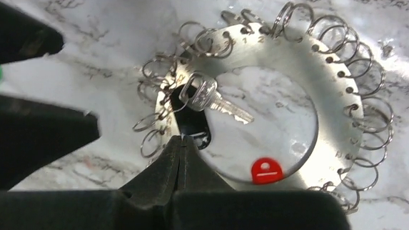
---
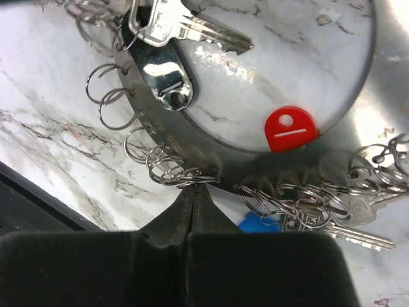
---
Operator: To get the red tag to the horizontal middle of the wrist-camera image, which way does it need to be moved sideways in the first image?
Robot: left
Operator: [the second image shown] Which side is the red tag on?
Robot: right
